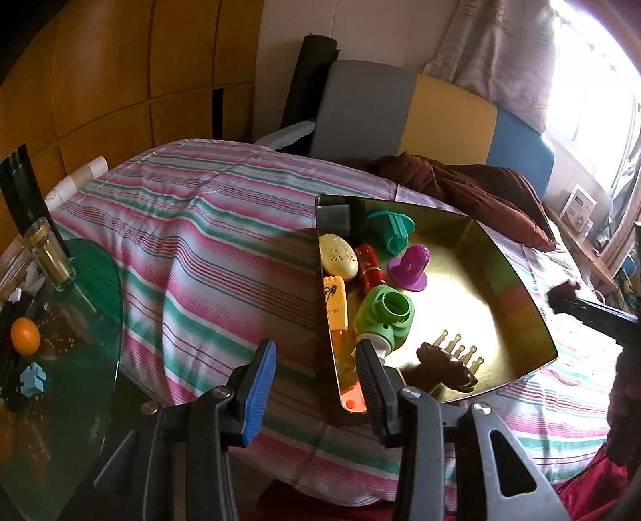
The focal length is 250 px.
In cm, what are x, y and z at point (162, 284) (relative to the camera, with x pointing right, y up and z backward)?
(-17.4, -0.4, -24.4)

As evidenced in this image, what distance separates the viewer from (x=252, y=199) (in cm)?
39.2

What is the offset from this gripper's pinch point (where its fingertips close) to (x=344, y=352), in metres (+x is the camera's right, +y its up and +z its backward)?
(0.024, -0.024, -0.067)

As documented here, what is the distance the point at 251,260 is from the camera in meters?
0.29

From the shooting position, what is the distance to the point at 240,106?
3.472ft

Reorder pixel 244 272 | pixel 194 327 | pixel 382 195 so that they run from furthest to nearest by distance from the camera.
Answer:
1. pixel 382 195
2. pixel 244 272
3. pixel 194 327

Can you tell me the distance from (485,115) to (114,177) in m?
1.31

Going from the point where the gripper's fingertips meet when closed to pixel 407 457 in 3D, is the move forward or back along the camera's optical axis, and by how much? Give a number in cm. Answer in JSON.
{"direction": "back", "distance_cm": 8.2}

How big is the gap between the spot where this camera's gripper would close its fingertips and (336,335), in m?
0.07

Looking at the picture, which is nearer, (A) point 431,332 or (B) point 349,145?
(A) point 431,332

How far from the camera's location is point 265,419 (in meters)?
0.17

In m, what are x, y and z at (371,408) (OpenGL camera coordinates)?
(0.020, -0.046, -0.079)

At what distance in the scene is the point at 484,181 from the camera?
0.58 metres

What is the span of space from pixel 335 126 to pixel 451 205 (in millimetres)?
685

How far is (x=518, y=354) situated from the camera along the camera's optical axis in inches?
9.18

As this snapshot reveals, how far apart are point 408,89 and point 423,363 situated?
41.35 inches

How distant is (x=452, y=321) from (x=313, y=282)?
0.17 metres

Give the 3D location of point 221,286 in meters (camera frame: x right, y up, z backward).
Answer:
(-0.103, -0.007, -0.259)

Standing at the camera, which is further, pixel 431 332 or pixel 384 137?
pixel 384 137

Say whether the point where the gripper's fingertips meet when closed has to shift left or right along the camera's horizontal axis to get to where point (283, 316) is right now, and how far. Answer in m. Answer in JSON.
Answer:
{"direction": "left", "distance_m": 0.031}

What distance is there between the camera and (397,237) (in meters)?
0.30

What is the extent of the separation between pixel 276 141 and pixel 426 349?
749 millimetres

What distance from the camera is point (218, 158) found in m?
0.52

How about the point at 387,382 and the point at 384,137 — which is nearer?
the point at 387,382

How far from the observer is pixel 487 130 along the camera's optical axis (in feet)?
2.28

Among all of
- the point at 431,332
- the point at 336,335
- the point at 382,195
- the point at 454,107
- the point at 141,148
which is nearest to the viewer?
the point at 336,335

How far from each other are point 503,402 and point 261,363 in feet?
0.88
